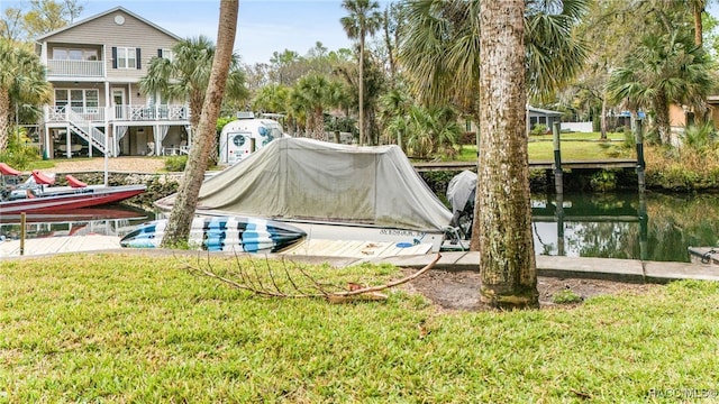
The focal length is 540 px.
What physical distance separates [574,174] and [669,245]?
10.1m

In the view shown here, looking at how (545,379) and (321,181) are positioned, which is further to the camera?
(321,181)

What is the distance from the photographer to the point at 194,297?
465cm

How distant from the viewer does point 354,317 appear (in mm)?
4129

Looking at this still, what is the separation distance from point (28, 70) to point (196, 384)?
94.1 feet

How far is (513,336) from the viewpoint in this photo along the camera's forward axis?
12.1 feet

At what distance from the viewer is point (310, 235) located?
37.3 ft

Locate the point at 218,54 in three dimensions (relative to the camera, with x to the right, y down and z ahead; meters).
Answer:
(-2.26, -2.37, 8.66)

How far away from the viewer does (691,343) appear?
11.5ft

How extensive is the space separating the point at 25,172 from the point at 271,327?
23.9m

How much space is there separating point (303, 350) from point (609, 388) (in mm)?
1801

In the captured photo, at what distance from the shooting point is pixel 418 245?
408 inches

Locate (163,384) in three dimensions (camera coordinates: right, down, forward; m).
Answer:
(-1.11, 1.03, 3.05)

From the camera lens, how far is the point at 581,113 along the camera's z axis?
5838 centimetres

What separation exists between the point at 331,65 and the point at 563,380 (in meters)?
45.5

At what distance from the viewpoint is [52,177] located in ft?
64.1

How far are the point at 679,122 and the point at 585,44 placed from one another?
52.1 ft

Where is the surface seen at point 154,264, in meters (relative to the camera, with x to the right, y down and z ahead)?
(-2.29, 0.70, 6.03)

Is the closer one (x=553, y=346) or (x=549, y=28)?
(x=553, y=346)

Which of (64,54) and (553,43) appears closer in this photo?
(553,43)

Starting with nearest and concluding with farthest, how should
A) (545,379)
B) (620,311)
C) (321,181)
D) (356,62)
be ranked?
(545,379)
(620,311)
(321,181)
(356,62)

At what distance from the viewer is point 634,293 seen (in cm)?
482

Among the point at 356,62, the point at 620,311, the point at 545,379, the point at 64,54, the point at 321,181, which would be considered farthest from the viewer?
the point at 356,62
